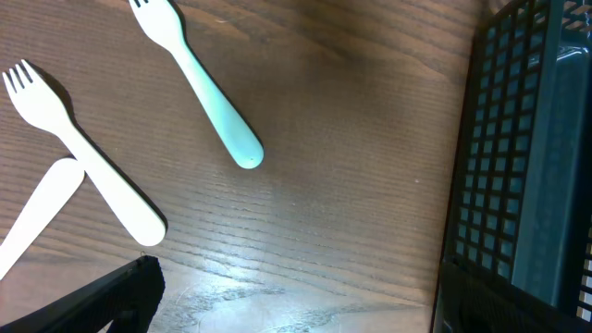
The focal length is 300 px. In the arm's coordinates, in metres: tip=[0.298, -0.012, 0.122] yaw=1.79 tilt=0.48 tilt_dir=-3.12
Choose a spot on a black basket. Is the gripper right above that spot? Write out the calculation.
Black basket: at (519, 240)
Going straight down, the gripper lands at: (278, 214)
Gap right in the image ~ 0.125 m
Gap up in the image ~ -0.003 m
Image right, in the arm's axes = (cos(yaw), sin(yaw)) = (cos(1.79), sin(1.79)) = (-0.217, 0.976)
Image up, in the arm's axes = (-sin(yaw), cos(yaw)) = (-0.976, -0.217)
Move = gap right * image right + gap up * image up = 0.125 * (-0.217, 0.976) + (-0.003) * (-0.976, -0.217) = (-0.024, 0.123) m
Goal = tip + move = (0.298, -0.012) + (-0.024, 0.123) = (0.274, 0.111) m
Distance to move = sqrt((-0.024)**2 + 0.123**2) = 0.125 m
Lined up (within 0.02 m)? 0.125 >= 0.02, so no
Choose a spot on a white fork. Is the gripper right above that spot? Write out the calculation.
White fork: at (38, 103)
Going straight down, the gripper lands at: (278, 214)
Gap right in the image ~ -0.168 m
Gap up in the image ~ 0.077 m
Image right, in the arm's axes = (cos(yaw), sin(yaw)) = (cos(1.79), sin(1.79)) = (-0.217, 0.976)
Image up, in the arm's axes = (-sin(yaw), cos(yaw)) = (-0.976, -0.217)
Move = gap right * image right + gap up * image up = -0.168 * (-0.217, 0.976) + 0.077 * (-0.976, -0.217) = (-0.039, -0.181) m
Goal = tip + move = (0.298, -0.012) + (-0.039, -0.181) = (0.259, -0.193) m
Distance to move = sqrt((-0.039)**2 + (-0.181)**2) = 0.185 m
Lined up (within 0.02 m)? 0.185 >= 0.02, so no
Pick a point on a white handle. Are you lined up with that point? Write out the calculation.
White handle: at (60, 181)
Going straight down, the gripper lands at: (278, 214)
Gap right in the image ~ -0.156 m
Gap up in the image ~ 0.022 m
Image right, in the arm's axes = (cos(yaw), sin(yaw)) = (cos(1.79), sin(1.79)) = (-0.217, 0.976)
Image up, in the arm's axes = (-sin(yaw), cos(yaw)) = (-0.976, -0.217)
Move = gap right * image right + gap up * image up = -0.156 * (-0.217, 0.976) + 0.022 * (-0.976, -0.217) = (0.012, -0.157) m
Goal = tip + move = (0.298, -0.012) + (0.012, -0.157) = (0.310, -0.169) m
Distance to move = sqrt(0.012**2 + (-0.157)**2) = 0.157 m
Lined up (within 0.02 m)? 0.157 >= 0.02, so no
